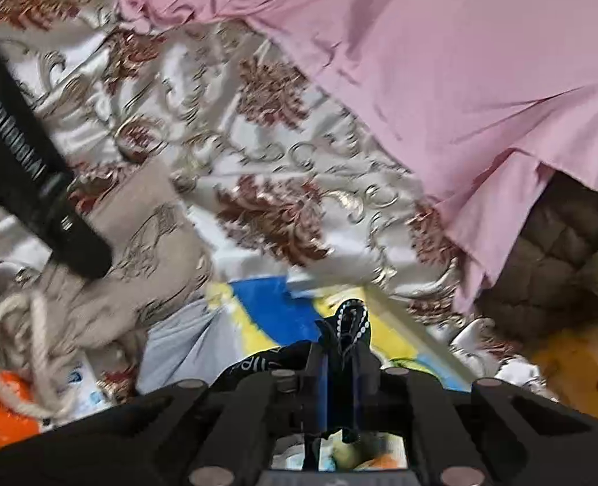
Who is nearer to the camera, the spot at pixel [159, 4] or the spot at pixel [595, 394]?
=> spot at pixel [595, 394]
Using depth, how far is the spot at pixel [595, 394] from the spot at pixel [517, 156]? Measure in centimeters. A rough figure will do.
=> 47
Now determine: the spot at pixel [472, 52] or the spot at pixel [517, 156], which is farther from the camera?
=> spot at pixel [472, 52]
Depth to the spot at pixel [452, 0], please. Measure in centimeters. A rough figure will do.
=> 91
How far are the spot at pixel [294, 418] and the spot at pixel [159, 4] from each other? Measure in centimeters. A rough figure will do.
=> 83
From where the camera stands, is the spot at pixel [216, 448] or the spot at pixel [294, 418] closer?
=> spot at pixel [216, 448]
